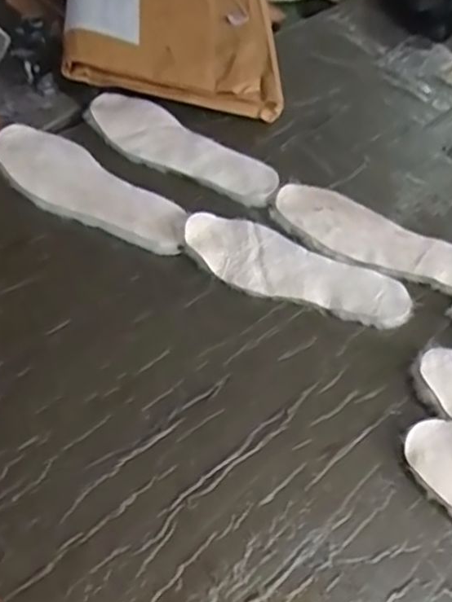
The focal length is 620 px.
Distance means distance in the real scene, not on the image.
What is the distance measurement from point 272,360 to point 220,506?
6.39 inches

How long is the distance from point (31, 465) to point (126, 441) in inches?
3.38

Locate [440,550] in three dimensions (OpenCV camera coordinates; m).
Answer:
(0.189, 0.221, 0.545)

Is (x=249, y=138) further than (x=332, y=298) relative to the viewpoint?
Yes

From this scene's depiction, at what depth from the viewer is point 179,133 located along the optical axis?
0.798 meters

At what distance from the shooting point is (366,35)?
0.989 metres

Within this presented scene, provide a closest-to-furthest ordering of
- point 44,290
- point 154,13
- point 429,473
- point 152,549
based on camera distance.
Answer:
1. point 152,549
2. point 429,473
3. point 44,290
4. point 154,13

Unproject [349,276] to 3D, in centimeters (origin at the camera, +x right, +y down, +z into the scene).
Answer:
(13.8, -2.7, 69.7)

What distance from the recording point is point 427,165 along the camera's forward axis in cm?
84.1

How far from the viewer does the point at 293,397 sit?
2.023ft

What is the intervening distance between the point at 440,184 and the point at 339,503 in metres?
0.465

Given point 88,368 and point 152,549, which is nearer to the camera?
point 152,549

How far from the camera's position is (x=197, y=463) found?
0.563 meters

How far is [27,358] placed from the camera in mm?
599

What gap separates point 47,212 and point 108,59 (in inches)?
8.54

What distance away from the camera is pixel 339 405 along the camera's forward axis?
619 millimetres

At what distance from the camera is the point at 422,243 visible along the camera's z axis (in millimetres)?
736

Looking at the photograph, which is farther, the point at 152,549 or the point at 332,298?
the point at 332,298

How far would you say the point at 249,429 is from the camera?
0.590m

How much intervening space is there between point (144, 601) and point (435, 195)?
602mm

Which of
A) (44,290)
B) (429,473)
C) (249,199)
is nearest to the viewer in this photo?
(429,473)

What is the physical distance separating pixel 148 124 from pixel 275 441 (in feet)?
1.443

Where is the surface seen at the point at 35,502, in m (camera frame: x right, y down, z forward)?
(-0.163, 0.173, 0.521)
